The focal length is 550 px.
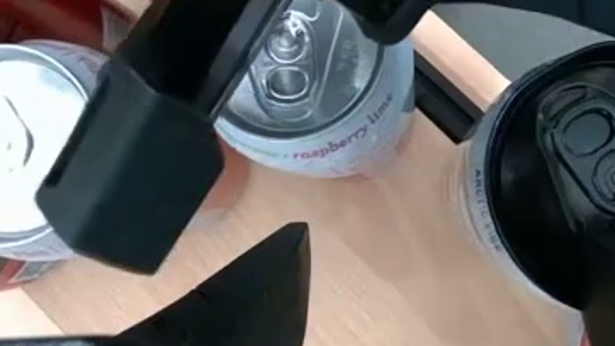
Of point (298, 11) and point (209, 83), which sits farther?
point (298, 11)

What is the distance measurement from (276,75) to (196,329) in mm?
88

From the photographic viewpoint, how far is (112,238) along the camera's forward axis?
8.5 cm

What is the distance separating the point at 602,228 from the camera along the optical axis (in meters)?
0.10

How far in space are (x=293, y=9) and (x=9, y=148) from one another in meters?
0.08

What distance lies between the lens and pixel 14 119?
157mm

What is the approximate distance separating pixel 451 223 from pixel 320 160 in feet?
0.38

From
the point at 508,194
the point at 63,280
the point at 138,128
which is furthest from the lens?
the point at 63,280

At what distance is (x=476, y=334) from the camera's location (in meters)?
0.24

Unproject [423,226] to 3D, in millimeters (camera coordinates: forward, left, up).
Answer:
(249, -54, -25)

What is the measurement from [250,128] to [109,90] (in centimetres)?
6.9

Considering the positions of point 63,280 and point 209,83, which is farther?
point 63,280

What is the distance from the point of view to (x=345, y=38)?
0.461 ft

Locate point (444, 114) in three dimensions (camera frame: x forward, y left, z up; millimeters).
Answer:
(247, -64, 27)

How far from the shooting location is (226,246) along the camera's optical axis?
27.0cm

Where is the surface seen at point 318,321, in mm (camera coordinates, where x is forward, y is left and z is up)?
(259, -6, -69)

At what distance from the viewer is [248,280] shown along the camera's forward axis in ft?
0.26

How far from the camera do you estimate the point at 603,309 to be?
0.09m

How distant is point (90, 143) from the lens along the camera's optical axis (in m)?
0.08

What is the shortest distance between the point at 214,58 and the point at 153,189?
0.86 inches

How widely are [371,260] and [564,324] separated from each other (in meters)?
0.09

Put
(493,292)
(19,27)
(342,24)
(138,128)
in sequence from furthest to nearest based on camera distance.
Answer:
(493,292), (19,27), (342,24), (138,128)

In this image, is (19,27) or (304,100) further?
(19,27)
